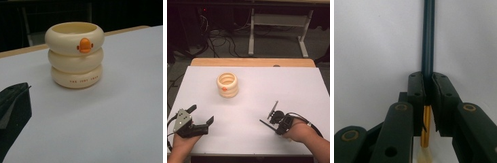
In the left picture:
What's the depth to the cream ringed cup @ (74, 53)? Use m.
0.226 m
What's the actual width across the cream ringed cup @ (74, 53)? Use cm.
9.7 cm
